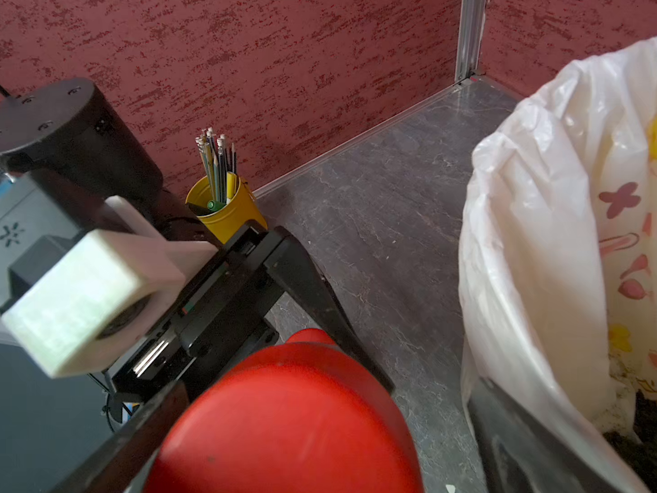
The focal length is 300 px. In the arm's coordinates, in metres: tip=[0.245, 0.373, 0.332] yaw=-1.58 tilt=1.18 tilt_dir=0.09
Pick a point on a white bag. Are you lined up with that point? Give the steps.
White bag: pixel (621, 165)
Where the gripper would land, going straight down: (327, 400)
Error right in the image ≈ 0.172 m
Error up in the image ≈ 0.126 m
Image right, in the arm's axes = (cos(yaw), sin(yaw)) = (cos(-1.58), sin(-1.58)) = (-0.009, -1.000)
Image up, in the arm's axes = (-sin(yaw), cos(yaw)) = (1.000, -0.009)
Move = error right * image right + error up * image up = 0.172 * (-0.009, -1.000) + 0.126 * (1.000, -0.009) = (0.124, -0.173) m
New position = tip + move = (0.245, 0.373) + (0.124, -0.173) = (0.369, 0.200) m
Length of the move = sqrt(0.124^2 + (-0.173)^2) = 0.213 m
Lined up (within 0.02 m)? 0.213 >= 0.02, so no
